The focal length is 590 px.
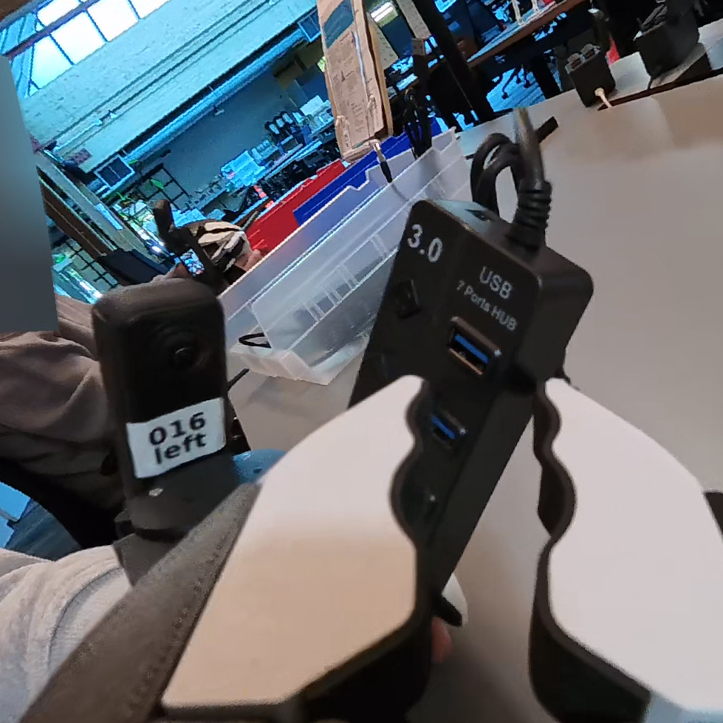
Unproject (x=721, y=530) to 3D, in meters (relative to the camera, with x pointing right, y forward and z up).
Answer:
(0.053, 0.076, -0.025)

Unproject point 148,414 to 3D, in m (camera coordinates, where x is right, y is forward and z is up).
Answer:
(-0.080, 0.263, -0.024)

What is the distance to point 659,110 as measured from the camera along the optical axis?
23.18 inches

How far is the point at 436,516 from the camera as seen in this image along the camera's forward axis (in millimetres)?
156

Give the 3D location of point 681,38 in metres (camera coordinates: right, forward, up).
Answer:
(0.375, 0.657, 0.368)

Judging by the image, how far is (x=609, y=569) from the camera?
73 mm

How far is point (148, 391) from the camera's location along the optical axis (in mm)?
259

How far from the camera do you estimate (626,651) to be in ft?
0.202

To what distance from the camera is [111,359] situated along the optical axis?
24.8 centimetres

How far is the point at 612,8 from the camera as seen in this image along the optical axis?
2.208 m

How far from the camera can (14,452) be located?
1.139 meters

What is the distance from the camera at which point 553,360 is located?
5.36 inches
